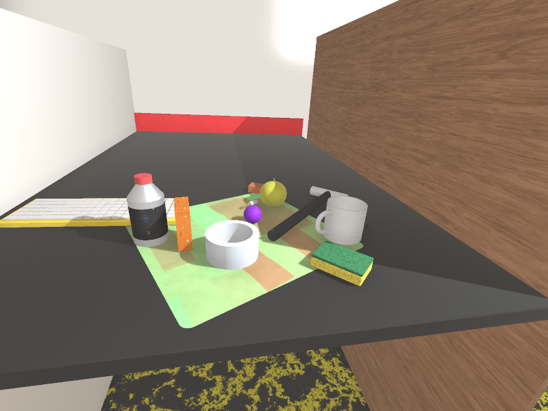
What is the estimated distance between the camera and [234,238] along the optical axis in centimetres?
56.5

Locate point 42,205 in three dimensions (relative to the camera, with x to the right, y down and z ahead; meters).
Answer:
(-0.537, 0.001, 0.644)

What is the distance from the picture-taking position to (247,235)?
0.55 m

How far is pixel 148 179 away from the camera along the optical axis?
51.4 cm

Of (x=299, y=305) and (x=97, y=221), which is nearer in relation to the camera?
(x=299, y=305)

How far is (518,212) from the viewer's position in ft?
1.84

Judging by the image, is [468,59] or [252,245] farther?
[468,59]

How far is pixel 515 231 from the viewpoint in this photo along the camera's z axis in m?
0.57

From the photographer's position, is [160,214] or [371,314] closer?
[371,314]

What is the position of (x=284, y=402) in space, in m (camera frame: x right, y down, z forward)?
(0.044, 0.825, 1.165)

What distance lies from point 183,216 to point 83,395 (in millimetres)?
942

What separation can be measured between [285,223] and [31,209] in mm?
570

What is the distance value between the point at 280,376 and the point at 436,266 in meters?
1.03

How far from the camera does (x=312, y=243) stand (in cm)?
58.6

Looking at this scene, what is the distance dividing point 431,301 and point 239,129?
1.55 metres

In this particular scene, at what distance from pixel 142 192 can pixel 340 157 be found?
106.3 cm

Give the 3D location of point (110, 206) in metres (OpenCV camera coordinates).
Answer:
(-0.388, 0.002, 0.660)

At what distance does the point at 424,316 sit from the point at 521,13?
24.21 inches

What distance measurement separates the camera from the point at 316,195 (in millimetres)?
834

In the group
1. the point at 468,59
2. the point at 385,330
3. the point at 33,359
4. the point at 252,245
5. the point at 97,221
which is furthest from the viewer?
the point at 468,59

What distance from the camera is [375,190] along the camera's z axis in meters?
0.92

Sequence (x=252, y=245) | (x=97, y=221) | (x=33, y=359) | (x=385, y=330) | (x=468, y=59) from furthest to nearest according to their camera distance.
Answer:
1. (x=468, y=59)
2. (x=97, y=221)
3. (x=252, y=245)
4. (x=385, y=330)
5. (x=33, y=359)

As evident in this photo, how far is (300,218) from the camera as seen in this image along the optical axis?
0.65m
